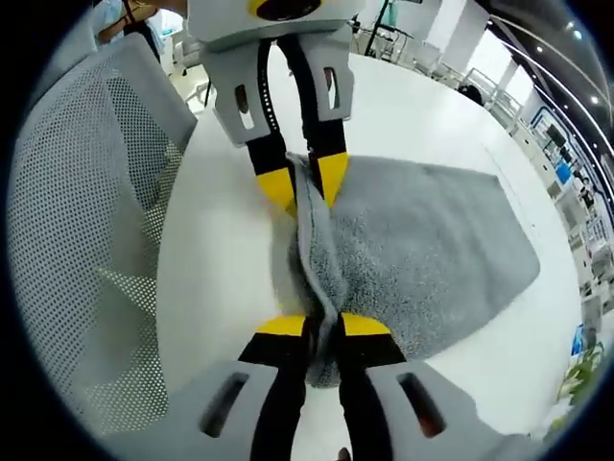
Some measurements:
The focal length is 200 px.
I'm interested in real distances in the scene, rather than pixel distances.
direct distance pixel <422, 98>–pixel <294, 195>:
45.1 centimeters
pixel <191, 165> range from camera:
16.2 centimeters
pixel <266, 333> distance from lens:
8.1 centimeters
